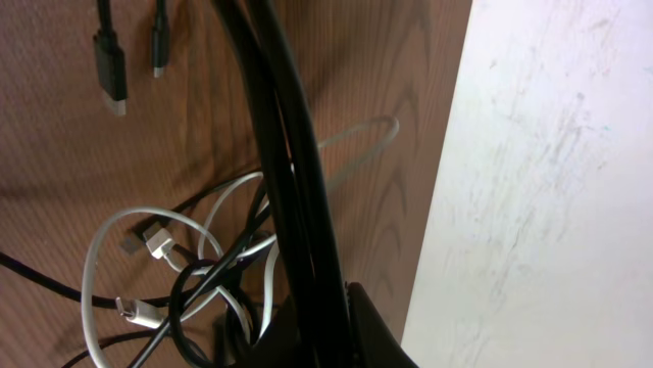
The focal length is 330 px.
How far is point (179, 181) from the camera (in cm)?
25.5
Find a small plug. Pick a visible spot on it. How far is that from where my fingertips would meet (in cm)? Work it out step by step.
Where the fingertips would meet: pixel (325, 301), depth ≈ 9.5 cm
Small plug: pixel (109, 55), depth ≈ 18.6 cm
Forward = object depth − fingertip depth = 18.6 − 9.5 = 9.1 cm
Right of the fingertips ≈ -12.3 cm
Down from the fingertips ≈ -10.7 cm
Straight-line distance = √(forward² + right² + down²) = √(9.1² + (-12.3)² + (-10.7)²) = 18.7 cm
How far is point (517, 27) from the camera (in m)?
0.357
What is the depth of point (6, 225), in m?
0.198
